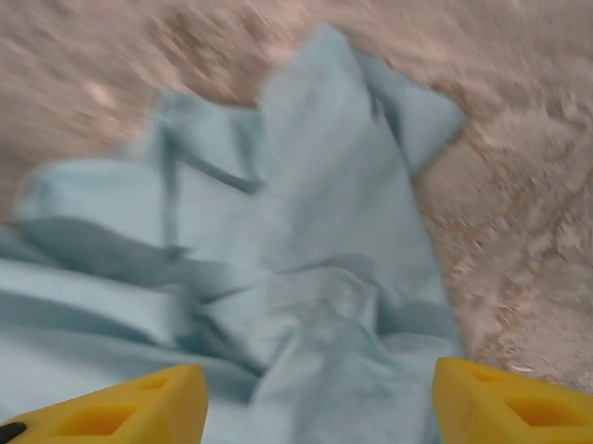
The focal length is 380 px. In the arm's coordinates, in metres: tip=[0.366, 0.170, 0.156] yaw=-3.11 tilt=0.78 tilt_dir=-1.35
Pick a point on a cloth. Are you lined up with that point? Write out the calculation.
Cloth: pixel (245, 244)
Where the gripper would land if lowered straight down: (356, 370)
Offset right in the image ≈ -0.058 m
Offset up in the image ≈ 0.068 m
Image right, in the arm's axes = (cos(yaw), sin(yaw)) = (cos(-3.11), sin(-3.11)) = (-1.000, -0.032)
Image up, in the arm's axes = (-sin(yaw), cos(yaw)) = (0.032, -1.000)
Move = offset right × image right + offset up × image up = -0.058 × (-1.000, -0.032) + 0.068 × (0.032, -1.000) = (0.060, -0.066) m
Target = tip + move = (0.366, 0.170) + (0.060, -0.066) = (0.426, 0.104) m
Length of the move = √(0.060² + (-0.066)²) = 0.089 m
Lined up (within 0.02 m)? 0.089 ≥ 0.02, so no
